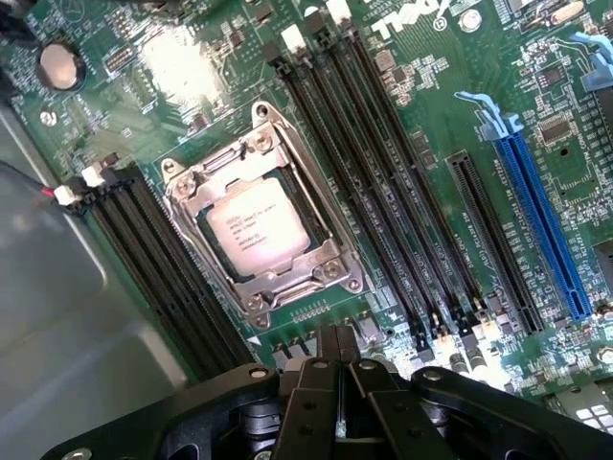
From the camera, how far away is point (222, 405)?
0.092m

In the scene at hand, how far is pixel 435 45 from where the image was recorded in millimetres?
156

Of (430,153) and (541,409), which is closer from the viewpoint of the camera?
(541,409)

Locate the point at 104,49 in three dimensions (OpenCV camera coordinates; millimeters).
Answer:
(-98, -90, 181)

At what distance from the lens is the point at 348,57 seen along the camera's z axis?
159 millimetres

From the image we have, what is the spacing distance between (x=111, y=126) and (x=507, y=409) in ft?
0.670

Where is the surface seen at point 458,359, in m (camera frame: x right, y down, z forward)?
(0.078, 0.065, 0.193)

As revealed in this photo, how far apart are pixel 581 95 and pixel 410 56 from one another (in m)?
0.071

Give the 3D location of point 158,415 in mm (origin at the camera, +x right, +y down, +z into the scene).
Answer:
(-33, 41, 84)

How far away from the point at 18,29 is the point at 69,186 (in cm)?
7.7

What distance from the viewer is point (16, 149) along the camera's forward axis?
0.638 feet

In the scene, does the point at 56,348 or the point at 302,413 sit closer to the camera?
the point at 302,413

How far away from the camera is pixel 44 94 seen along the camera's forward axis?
0.635ft

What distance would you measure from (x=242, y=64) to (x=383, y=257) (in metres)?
0.111

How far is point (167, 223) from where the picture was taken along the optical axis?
19.9 centimetres

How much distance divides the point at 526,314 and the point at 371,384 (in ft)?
0.370

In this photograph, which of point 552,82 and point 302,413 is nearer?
point 302,413

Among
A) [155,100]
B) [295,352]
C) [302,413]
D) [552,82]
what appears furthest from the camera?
[295,352]

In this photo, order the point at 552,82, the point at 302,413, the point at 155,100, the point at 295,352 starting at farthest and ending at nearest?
the point at 295,352, the point at 155,100, the point at 552,82, the point at 302,413

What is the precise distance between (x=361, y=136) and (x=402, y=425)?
12.2cm

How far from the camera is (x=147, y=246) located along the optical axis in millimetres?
205

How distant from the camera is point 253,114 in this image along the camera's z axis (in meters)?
0.177

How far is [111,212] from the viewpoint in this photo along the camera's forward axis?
20.2 cm
